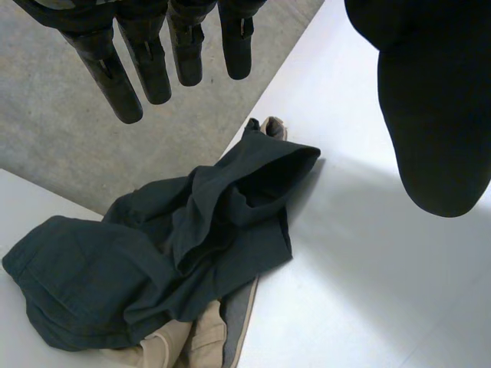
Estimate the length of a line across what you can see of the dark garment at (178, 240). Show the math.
Physical span ≈ 32.0 cm
Edge pixels: (27, 315), (295, 184)
Apparent span = √((295 - 27)² + (315 - 184)²) = 298 px
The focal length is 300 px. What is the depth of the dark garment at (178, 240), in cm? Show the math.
Depth = focal length · physical span / apparent span = 300 · 32.0 / 298 = 32.2 cm
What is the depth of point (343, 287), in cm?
20.6
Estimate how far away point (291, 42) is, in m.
0.617
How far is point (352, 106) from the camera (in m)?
0.310
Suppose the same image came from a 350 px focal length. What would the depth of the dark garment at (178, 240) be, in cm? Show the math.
Depth = focal length · physical span / apparent span = 350 · 32.0 / 298 = 37.6 cm
